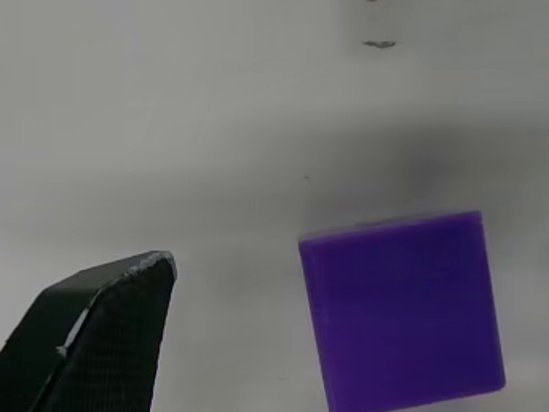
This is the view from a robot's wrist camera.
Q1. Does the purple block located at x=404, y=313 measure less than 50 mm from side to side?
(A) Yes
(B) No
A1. A

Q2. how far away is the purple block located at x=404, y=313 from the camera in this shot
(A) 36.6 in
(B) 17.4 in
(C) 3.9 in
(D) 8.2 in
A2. C

